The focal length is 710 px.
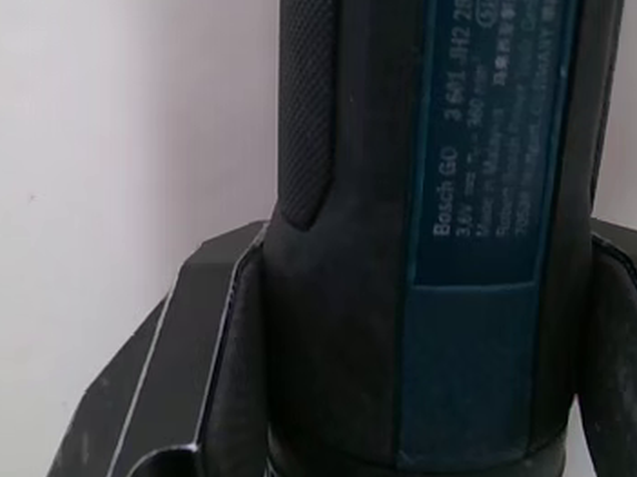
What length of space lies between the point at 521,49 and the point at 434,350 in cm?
3.0

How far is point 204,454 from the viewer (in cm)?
6.1

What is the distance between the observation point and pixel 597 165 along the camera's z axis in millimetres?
74

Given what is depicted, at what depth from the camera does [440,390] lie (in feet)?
0.240

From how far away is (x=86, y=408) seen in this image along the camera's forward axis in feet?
0.215

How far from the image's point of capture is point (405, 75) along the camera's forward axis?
0.204 ft

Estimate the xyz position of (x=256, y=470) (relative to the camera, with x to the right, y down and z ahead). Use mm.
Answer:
(-7, 25, 80)

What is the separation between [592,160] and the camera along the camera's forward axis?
0.230 feet

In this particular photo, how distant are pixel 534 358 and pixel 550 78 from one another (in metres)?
0.029

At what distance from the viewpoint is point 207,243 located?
0.086 metres

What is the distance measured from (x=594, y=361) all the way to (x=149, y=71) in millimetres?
82

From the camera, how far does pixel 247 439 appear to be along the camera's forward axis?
75mm

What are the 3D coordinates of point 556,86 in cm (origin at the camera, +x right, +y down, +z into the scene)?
(2.2, -1.4, 6.3)

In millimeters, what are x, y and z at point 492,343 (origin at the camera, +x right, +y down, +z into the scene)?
(17, 10, 72)

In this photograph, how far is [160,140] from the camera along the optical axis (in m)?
0.122

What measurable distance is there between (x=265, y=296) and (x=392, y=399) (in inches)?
0.73
